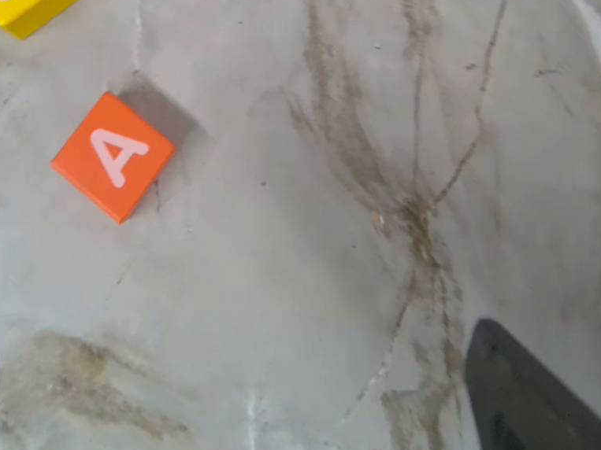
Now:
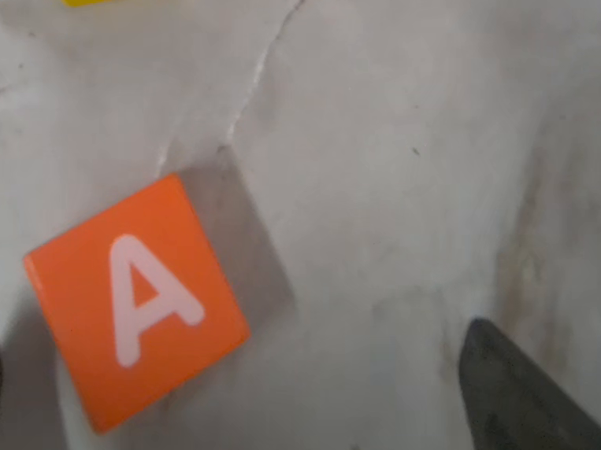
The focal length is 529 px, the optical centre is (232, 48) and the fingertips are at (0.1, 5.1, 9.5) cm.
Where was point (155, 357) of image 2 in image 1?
[133, 176]
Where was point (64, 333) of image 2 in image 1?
[84, 186]
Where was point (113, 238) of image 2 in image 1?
[90, 134]
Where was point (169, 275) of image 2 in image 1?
[124, 138]
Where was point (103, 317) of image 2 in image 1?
[100, 170]
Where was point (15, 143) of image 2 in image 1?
[26, 122]
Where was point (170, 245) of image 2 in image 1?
[118, 124]
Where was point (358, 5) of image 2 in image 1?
out of view
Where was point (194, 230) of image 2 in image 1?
[130, 114]
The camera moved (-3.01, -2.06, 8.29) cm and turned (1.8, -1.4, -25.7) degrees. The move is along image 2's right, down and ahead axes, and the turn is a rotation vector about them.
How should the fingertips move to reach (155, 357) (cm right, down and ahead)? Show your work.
Same point in image 1: (133, 176)
Lens distortion: small
Without the rotation = (133, 176) rotated by (-1.8, 1.4, 25.7) degrees = (96, 139)
Shift in y = 139 − 357 = -218 px
Pixels from centre = 139 − 48 = 91 px
Depth = (focal length × move down − pixels from centre × move ahead) / shift = (529 × (-2.06) − 91 × 8.29) / (-218) = (-1089.74 − 754.39) / (-218) = -1844.13 / (-218) = 8.5 cm
Right of the camera ≈ -1.2 cm
Down from the camera ≈ 4.6 cm
Offset = (right, down, depth) − fingertips = (-1.2, 4.6, 8.5) − (0.1, 5.1, 9.5) = (-1.3, -0.5, -1.0) cm
Is that point where the fingertips would close? yes
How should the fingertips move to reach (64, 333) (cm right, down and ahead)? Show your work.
Same point in image 1: (84, 186)
Lens distortion: small
Without the rotation = (84, 186) rotated by (-1.8, 1.4, 25.7) degrees = (48, 127)
Shift in y = 127 − 333 = -206 px
Pixels from centre = 127 − 48 = 79 px
Depth = (focal length × move down − pixels from centre × move ahead) / shift = (529 × (-2.06) − 79 × 8.29) / (-206) = (-1089.74 − 654.91) / (-206) = -1744.65 / (-206) = 8.5 cm
Right of the camera ≈ -2.7 cm
Down from the camera ≈ 4.2 cm
Offset = (right, down, depth) − fingertips = (-2.7, 4.2, 8.5) − (0.1, 5.1, 9.5) = (-2.8, -0.9, -1.0) cm
Is that point where the fingertips would close? maybe
